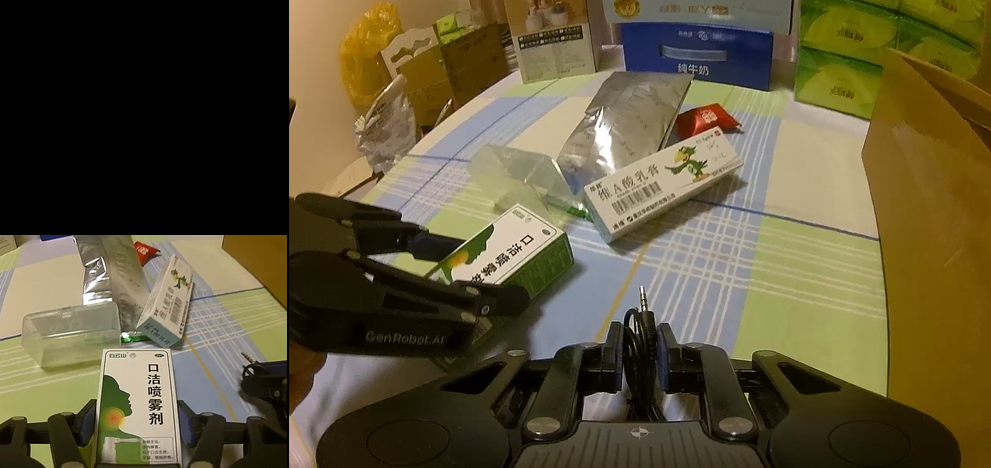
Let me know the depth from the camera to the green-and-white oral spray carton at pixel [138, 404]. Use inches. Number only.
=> 5.6
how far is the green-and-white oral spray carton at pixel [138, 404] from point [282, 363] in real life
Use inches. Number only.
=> 4.9
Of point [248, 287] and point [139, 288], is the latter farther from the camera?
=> no
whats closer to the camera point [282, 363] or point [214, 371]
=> point [282, 363]
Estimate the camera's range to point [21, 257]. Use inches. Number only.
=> 13.7
